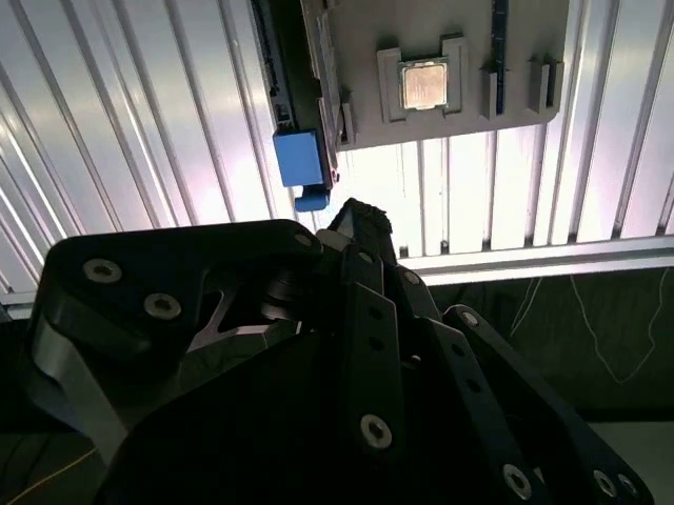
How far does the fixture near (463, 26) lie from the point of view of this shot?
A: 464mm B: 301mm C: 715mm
B

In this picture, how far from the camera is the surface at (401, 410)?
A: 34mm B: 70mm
B

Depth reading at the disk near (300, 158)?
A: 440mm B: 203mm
B

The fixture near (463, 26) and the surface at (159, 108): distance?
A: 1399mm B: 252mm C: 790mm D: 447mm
B

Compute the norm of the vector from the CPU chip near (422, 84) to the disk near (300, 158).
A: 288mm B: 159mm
B

